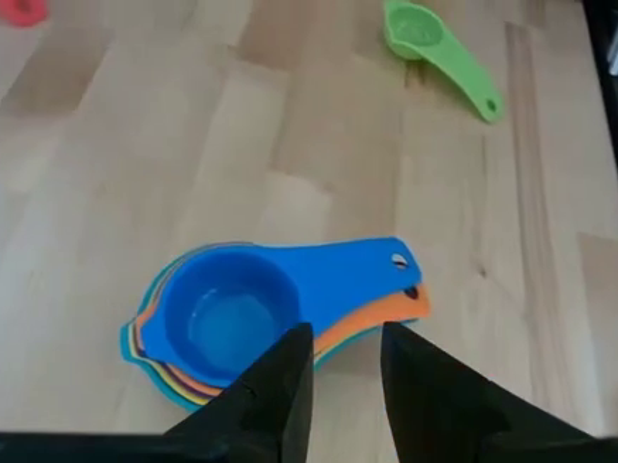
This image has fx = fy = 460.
Left or right: where is the small green plastic measuring cup relative to the jaws? Right
The small green plastic measuring cup: does the gripper go up or down in its camera picture to point straight at it? Up
Is the small green plastic measuring cup beyond where the jaws end up after a 200 mm advance along their pointing direction? (yes/no) Yes
